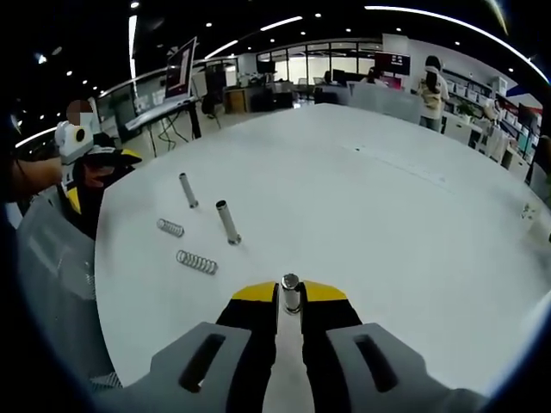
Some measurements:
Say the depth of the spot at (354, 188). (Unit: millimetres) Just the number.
281
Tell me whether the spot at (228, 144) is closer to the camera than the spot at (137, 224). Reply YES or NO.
NO
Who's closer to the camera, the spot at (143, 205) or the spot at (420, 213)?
spot at (420, 213)
